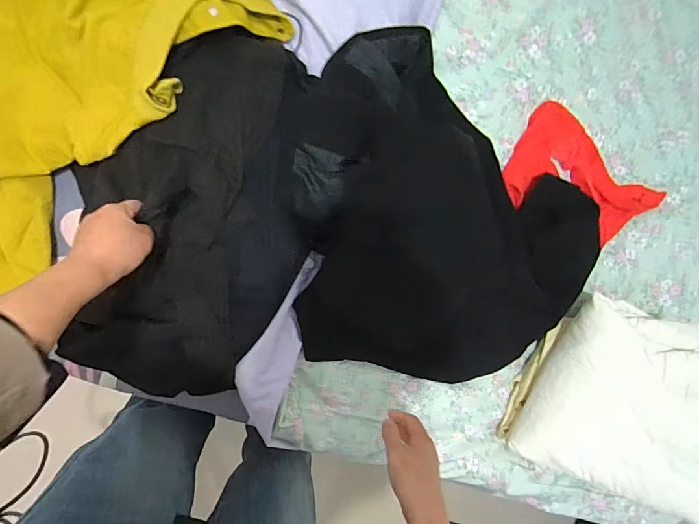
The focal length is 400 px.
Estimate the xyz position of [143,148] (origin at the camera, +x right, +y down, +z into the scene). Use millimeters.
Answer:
(-247, -136, 480)

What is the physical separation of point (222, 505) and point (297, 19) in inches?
28.22

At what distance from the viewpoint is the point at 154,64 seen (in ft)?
1.558

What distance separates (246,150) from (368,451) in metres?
0.484

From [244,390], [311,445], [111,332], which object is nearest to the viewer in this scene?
[111,332]

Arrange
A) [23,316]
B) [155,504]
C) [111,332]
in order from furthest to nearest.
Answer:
1. [111,332]
2. [155,504]
3. [23,316]

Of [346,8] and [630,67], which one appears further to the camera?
[630,67]

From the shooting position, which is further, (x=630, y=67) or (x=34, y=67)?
(x=630, y=67)

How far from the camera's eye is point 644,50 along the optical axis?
66.0cm

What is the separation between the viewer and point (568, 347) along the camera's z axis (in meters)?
0.616

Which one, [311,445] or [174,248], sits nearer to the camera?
[174,248]

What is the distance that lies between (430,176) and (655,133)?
1.366ft

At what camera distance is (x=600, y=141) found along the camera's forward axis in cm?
66.2

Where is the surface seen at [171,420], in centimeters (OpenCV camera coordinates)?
(-28.9, 25.7, 65.0)

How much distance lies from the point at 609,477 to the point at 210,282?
0.642 meters

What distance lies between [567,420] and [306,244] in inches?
18.16

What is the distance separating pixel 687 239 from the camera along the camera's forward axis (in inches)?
25.93

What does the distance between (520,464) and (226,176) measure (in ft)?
2.120

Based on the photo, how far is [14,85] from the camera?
51.1cm

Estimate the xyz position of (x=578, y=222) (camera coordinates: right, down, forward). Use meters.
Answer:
(0.350, -0.061, 0.615)

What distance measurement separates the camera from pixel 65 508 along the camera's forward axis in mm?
423

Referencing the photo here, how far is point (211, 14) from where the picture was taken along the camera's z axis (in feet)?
1.572

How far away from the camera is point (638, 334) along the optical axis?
57.9 cm
